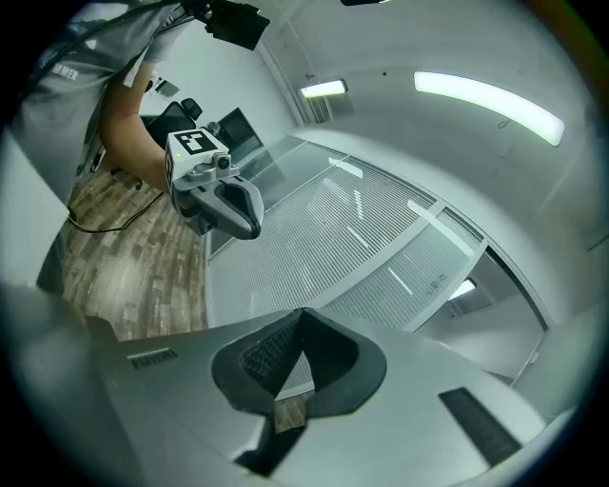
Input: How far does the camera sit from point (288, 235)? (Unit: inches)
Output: About 58.8 in
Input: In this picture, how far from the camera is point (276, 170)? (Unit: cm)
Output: About 243.0 cm
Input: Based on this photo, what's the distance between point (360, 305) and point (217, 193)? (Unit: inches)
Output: About 40.0 in
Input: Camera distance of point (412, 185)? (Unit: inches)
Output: About 45.9 in
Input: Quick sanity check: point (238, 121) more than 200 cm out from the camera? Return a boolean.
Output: True
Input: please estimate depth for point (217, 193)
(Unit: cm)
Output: About 16.8 cm
